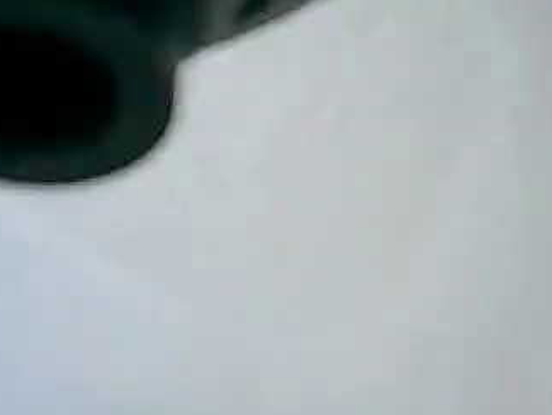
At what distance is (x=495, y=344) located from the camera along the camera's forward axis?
0.20m

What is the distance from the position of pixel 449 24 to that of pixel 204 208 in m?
0.07

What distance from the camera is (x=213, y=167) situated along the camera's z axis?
194 millimetres

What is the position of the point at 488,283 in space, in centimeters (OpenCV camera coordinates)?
(5.4, 1.9, 19.2)

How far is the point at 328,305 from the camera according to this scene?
7.89 inches

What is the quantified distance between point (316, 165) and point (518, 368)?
0.251 feet

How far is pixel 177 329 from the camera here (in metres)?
0.21

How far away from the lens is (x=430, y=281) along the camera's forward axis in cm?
19.4

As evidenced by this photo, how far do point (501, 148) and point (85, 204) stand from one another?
104mm

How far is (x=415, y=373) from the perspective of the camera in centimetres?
20.3

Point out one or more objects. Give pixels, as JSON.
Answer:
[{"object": "black sleeve", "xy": [11, 84]}]

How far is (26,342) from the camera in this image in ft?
0.71

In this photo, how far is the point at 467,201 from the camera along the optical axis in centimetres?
18.6

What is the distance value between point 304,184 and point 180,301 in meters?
0.05

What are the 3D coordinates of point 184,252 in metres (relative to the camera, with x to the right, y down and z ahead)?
(-0.023, 0.012, 0.202)
